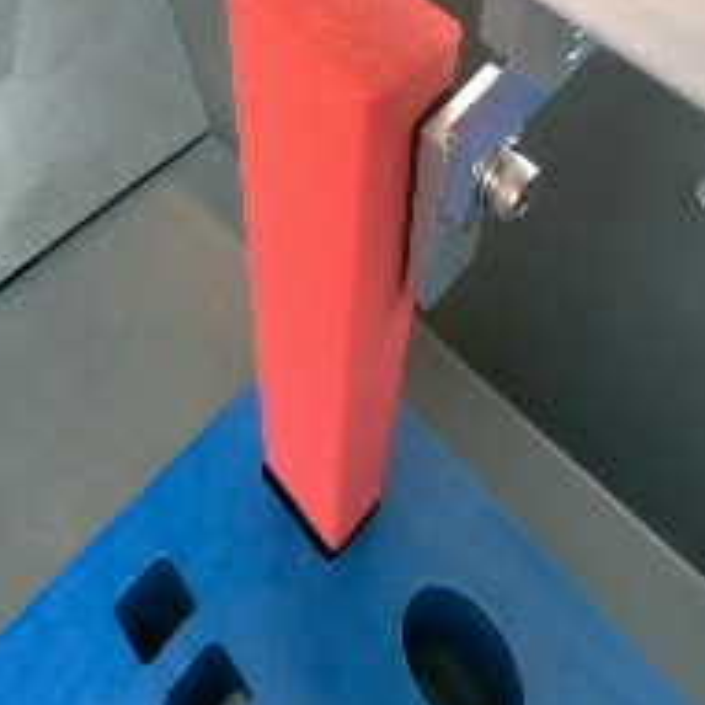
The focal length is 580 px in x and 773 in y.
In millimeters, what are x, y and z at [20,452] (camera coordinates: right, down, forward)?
(-172, 39, 295)

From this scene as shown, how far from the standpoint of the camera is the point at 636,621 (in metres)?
0.26

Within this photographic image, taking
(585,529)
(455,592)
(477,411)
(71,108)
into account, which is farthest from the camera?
(71,108)

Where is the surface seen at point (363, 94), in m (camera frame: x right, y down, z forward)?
(0.002, -0.033, 0.096)

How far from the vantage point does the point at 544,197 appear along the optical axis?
26.0 cm

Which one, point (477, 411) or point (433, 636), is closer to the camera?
point (433, 636)

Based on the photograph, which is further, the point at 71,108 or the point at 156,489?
the point at 71,108

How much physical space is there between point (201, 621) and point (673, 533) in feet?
0.69

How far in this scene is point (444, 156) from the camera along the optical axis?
0.10 meters

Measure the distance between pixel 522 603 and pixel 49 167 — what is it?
1.097 feet

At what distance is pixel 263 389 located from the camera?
0.19 m

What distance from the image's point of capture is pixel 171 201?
0.38 metres

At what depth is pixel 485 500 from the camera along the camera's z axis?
0.747 feet

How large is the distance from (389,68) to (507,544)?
16.0 cm

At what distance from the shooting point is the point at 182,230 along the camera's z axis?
1.211ft

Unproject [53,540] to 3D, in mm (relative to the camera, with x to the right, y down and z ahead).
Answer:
(-142, 67, 274)

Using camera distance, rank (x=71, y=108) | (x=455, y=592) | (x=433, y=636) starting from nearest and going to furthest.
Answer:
1. (x=455, y=592)
2. (x=433, y=636)
3. (x=71, y=108)

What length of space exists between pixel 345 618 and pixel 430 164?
14.1cm

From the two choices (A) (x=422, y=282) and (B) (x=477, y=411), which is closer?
(A) (x=422, y=282)

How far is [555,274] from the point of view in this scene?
0.27m

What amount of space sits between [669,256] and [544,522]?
10.6cm

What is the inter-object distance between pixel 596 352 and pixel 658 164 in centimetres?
7.0

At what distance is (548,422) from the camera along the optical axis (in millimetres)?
294
